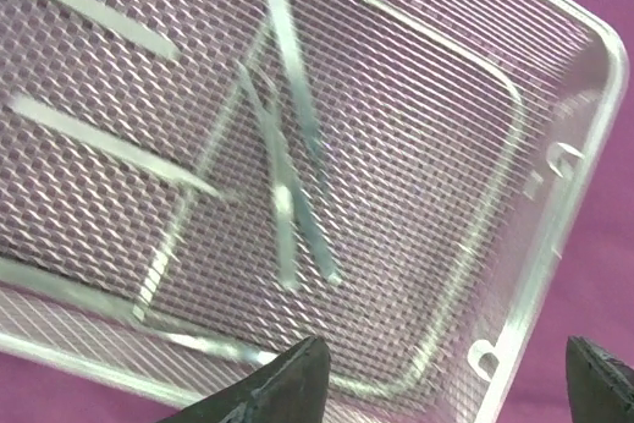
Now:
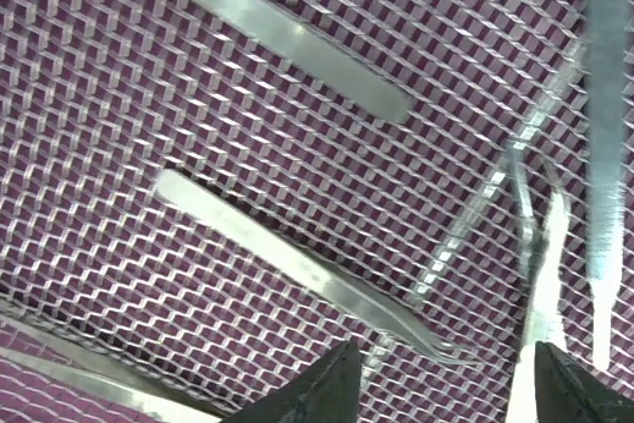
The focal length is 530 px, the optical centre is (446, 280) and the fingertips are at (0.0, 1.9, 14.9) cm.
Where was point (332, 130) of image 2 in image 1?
[128, 64]
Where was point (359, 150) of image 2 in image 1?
[147, 75]
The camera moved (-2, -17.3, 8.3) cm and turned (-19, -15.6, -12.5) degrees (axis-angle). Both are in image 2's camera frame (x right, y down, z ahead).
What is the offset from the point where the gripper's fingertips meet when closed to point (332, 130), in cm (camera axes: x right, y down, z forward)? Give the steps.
In image 1: (128, 64)
Lens distortion: small
Corrected for the turn = (128, 64) rotated by (19, 15.6, 12.5) degrees = (329, -200)
Shift in y = -200 − 130 = -330 px
Pixels from centre = -200 − 280 = -480 px
Depth = (focal length × move down − pixels from centre × move ahead) / shift = (530 × (-17.3) − (-480) × 8.3) / (-330) = (-9169 − (-3984)) / (-330) = -5185 / (-330) = 15.7 cm
Right of the camera = (x − centre x) × depth / focal length = (332 − 446) × 15.7 / 530 = -3.4 cm
Down from the camera = (y − centre y) × depth / focal length = (130 − 280) × 15.7 / 530 = -4.4 cm
From the fingertips = (right, down, depth) − fingertips = (-3.4, -4.4, 15.7) − (0.0, 1.9, 14.9) = (-3.4, -6.3, 0.8) cm
Would closing now pinch that exact spot? no
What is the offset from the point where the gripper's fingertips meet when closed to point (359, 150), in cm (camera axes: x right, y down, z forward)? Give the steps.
In image 1: (147, 75)
Lens distortion: small
Corrected for the turn = (147, 75) rotated by (19, 15.6, 12.5) degrees = (347, -184)
Shift in y = -184 − 150 = -334 px
Pixels from centre = -184 − 280 = -464 px
Depth = (focal length × move down − pixels from centre × move ahead) / shift = (530 × (-17.3) − (-464) × 8.3) / (-334) = (-9169 − (-3851.2)) / (-334) = -5317.8 / (-334) = 15.9 cm
Right of the camera = (x − centre x) × depth / focal length = (359 − 446) × 15.9 / 530 = -2.6 cm
Down from the camera = (y − centre y) × depth / focal length = (150 − 280) × 15.9 / 530 = -3.9 cm
From the fingertips = (right, down, depth) − fingertips = (-2.6, -3.9, 15.9) − (0.0, 1.9, 14.9) = (-2.6, -5.8, 1.0) cm
Would closing now pinch that exact spot? no
